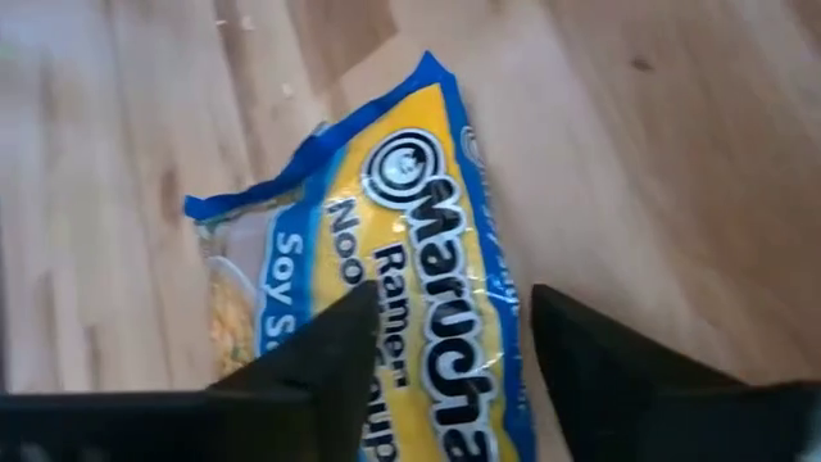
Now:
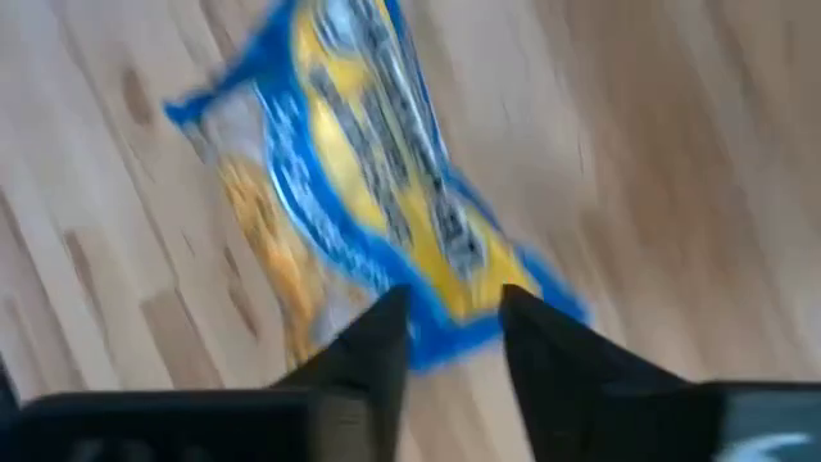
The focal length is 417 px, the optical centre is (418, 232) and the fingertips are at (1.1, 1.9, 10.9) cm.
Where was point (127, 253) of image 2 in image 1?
[133, 350]
